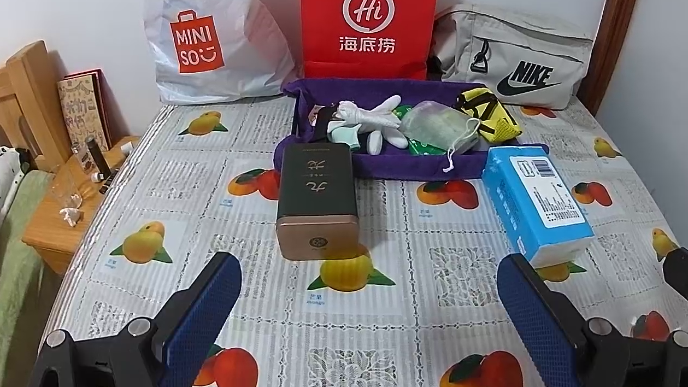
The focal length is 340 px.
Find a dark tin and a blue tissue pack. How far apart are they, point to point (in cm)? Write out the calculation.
Dark tin: pixel (316, 199), depth ≈ 32.5 cm
Blue tissue pack: pixel (536, 202), depth ≈ 34.6 cm
Gap across the image ≈ 24.2 cm
Depth gap = 34.6 - 32.5 = 2.1 cm
Distance = √(gap across the image² + depth gap²) = √(24.2² + 2.1²) = 24.3 cm
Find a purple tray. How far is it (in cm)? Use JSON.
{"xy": [419, 164], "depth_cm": 42.5}
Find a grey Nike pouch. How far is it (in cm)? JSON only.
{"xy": [517, 54], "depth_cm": 55.9}
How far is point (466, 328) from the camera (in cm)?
29.2
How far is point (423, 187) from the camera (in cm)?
43.3
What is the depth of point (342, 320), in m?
0.29
